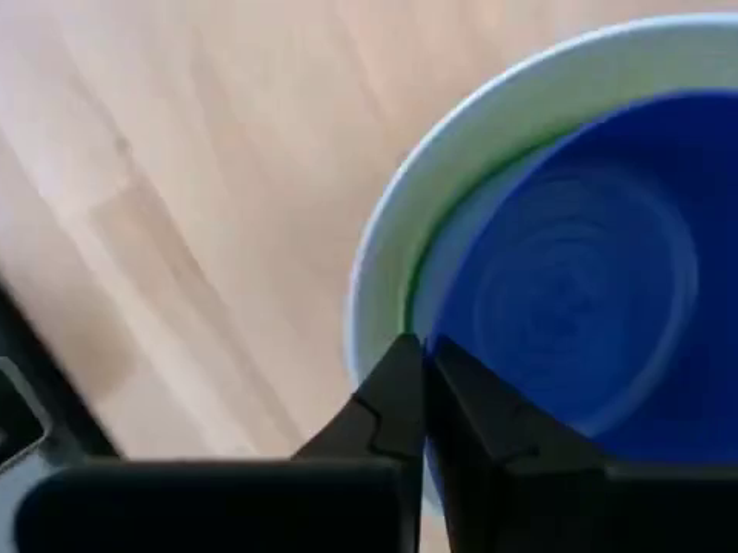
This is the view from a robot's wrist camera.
Does the camera see the dark blue bowl at pixel x=629, y=277 at a greater distance than the spot at x=68, y=165? True or false?
Answer:
false
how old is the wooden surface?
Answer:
can't tell from a photo
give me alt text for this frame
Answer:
Dark gripper jaws at the edge of a blue container nested inside a pale one on a light wood surface.
Find the distance between the spot at x=320, y=237 and the camera.
Answer:
roughly 20 cm
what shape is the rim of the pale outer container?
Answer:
round
